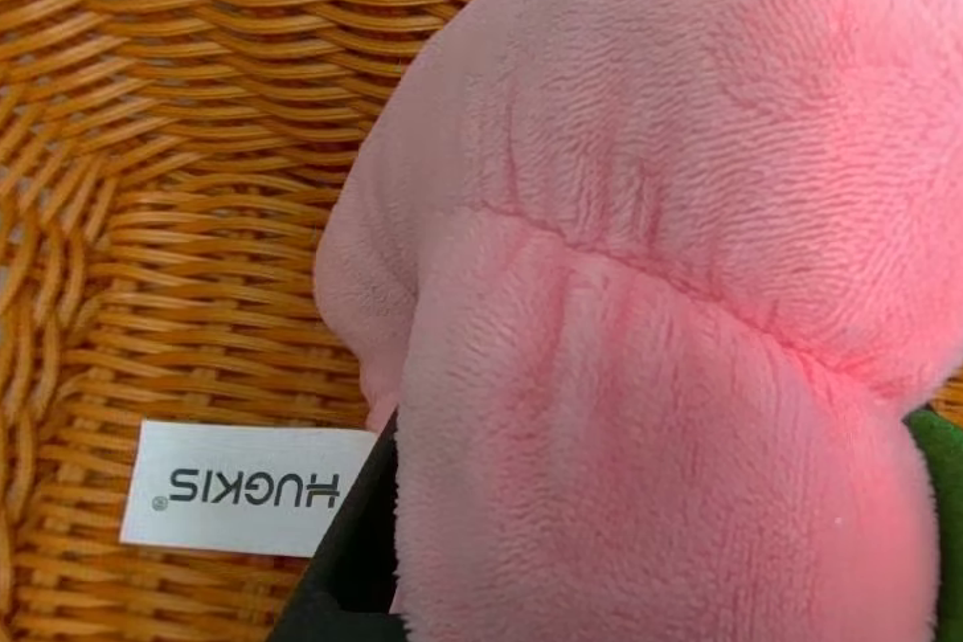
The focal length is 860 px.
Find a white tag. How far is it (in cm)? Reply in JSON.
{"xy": [242, 487], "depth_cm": 18.8}
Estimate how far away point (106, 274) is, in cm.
20.0
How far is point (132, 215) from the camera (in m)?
0.204
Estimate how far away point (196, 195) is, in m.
0.208
